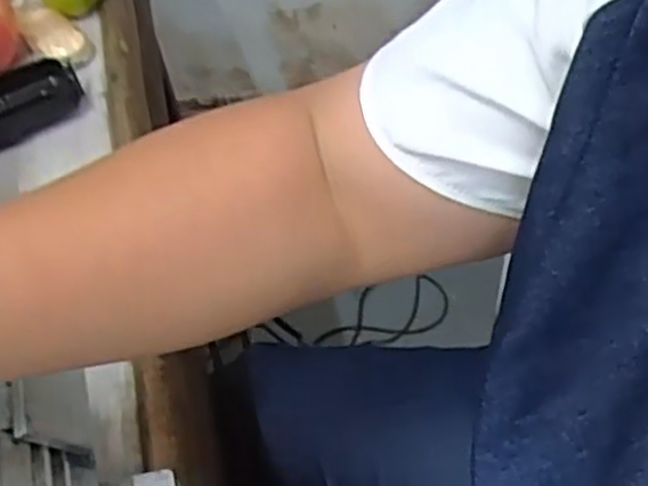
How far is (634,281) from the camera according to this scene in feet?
0.75

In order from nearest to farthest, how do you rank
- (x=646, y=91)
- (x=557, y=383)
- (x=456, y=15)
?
(x=646, y=91)
(x=557, y=383)
(x=456, y=15)

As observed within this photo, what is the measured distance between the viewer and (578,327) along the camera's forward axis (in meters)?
0.24

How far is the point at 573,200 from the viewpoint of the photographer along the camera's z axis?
0.23 m

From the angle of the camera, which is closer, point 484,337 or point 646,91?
point 646,91

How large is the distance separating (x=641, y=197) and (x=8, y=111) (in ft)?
1.68

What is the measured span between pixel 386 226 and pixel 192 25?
3.800ft

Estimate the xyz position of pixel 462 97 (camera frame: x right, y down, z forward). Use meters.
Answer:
(0.047, -0.049, 0.272)

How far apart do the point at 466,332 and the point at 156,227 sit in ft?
1.17

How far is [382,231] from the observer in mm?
337

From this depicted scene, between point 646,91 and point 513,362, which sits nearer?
point 646,91

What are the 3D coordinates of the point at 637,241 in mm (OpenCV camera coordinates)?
(88, -1, 223)

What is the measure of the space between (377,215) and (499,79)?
0.08m

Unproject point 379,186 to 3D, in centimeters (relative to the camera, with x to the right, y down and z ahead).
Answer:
(2.2, -2.2, 32.1)

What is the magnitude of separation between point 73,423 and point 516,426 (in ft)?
0.89

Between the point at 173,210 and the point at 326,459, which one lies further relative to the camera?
the point at 326,459

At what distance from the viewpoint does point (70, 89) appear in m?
0.61

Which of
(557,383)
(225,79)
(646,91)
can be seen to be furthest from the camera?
(225,79)

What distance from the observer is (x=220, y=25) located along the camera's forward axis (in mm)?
1389

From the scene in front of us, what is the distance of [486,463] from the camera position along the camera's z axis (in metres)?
0.27

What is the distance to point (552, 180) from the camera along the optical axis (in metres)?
0.23

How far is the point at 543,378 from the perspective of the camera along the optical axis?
0.808 ft

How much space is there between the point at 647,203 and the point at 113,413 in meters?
0.32
